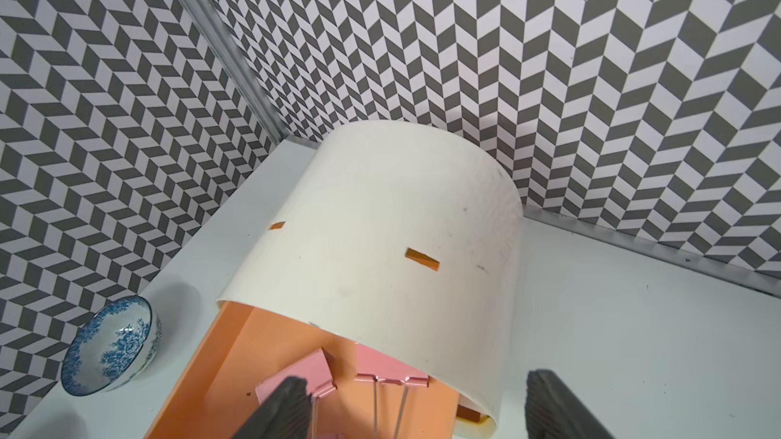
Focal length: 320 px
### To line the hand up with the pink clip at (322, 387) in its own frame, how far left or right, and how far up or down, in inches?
Left by 2.0 in, down by 4.6 in.

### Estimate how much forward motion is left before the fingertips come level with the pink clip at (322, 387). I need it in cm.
8.0 cm.

